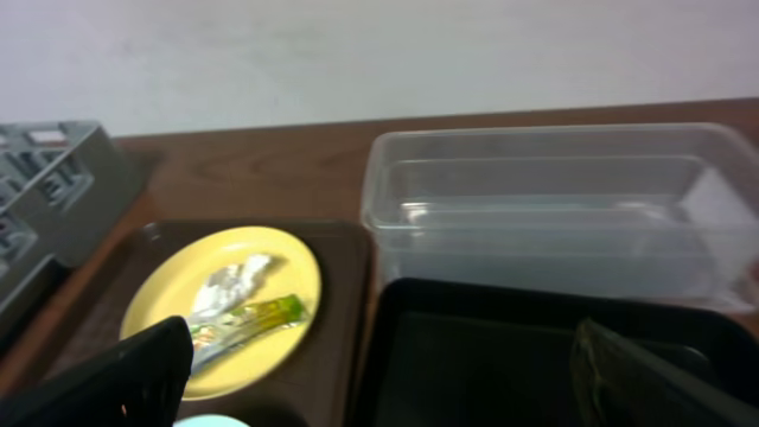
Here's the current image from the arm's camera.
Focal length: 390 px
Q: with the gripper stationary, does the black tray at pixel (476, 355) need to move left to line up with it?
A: yes
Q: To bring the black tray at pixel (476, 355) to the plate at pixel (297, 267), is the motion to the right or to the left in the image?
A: left
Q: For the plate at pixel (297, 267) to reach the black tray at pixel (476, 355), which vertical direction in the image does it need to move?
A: down
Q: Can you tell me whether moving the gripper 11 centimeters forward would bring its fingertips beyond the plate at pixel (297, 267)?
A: no
